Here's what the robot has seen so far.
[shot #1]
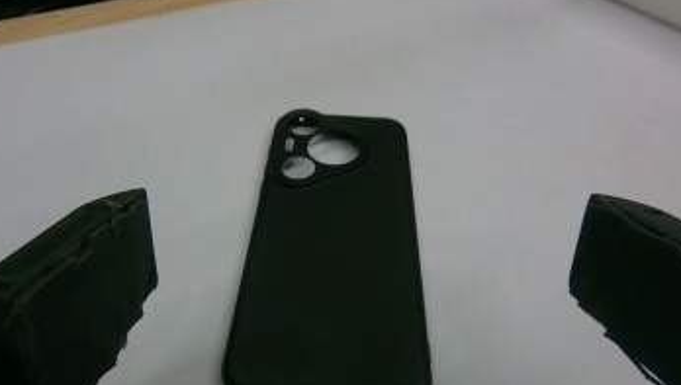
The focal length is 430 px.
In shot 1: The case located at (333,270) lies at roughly 18 cm from the camera.
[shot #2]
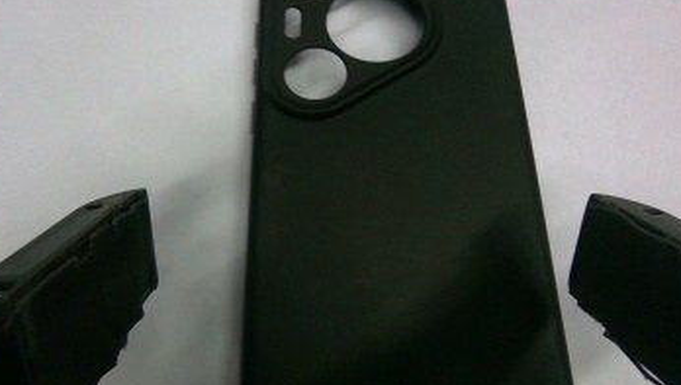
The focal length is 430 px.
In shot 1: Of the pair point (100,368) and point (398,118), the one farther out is point (398,118).
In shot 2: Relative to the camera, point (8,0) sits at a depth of 13 cm.
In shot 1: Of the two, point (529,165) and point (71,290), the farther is point (529,165).
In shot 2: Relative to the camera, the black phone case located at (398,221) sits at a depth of 11 cm.
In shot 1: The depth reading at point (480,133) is 26 cm.
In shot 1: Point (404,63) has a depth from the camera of 31 cm.
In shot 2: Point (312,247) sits 11 cm from the camera.
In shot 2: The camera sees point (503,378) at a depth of 10 cm.
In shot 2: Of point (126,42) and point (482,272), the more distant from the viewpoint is point (126,42).
